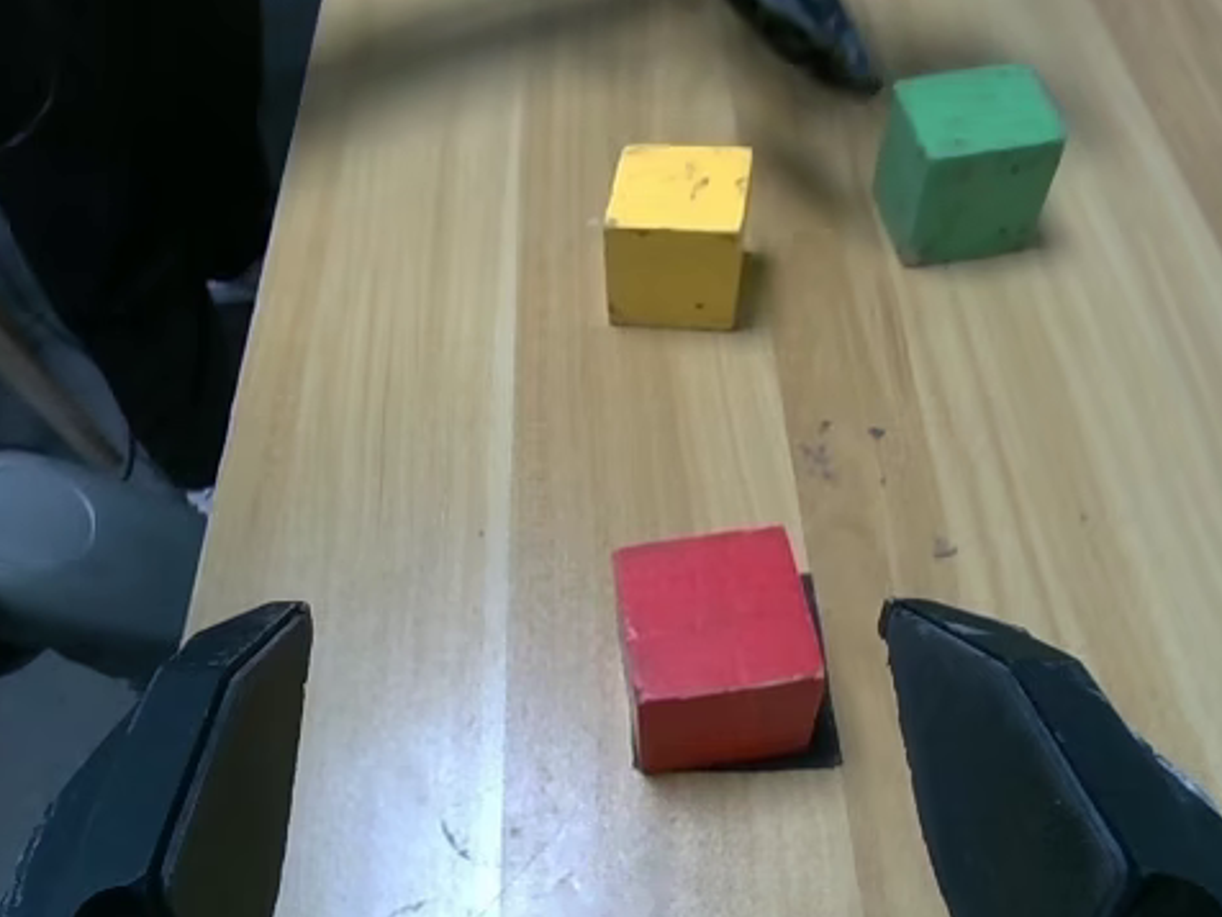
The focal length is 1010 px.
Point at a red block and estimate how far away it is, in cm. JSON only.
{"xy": [725, 663], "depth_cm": 21.2}
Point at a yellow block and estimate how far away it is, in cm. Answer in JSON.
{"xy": [673, 253], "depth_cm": 29.4}
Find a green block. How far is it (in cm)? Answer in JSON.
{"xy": [976, 137], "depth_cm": 29.0}
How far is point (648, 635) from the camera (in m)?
0.218
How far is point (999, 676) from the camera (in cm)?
9.6
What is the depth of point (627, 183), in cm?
29.8
